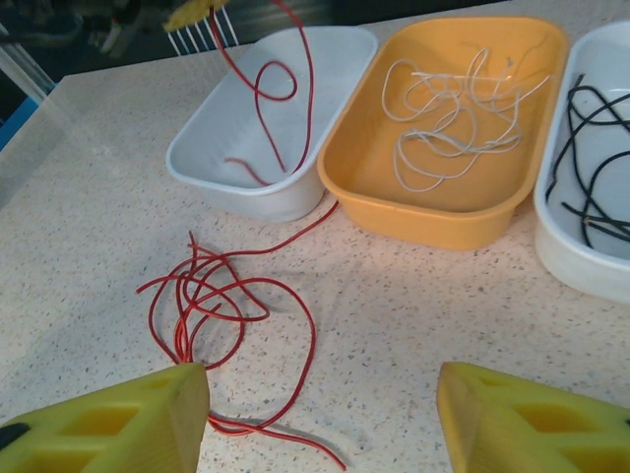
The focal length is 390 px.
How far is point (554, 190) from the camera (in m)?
0.314
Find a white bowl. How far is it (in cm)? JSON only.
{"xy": [598, 270], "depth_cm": 22.5}
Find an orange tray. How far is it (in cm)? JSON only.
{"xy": [465, 214], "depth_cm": 25.3}
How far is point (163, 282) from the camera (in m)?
0.373
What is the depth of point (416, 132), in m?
0.354
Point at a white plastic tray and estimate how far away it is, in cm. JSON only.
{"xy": [223, 130], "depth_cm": 43.7}
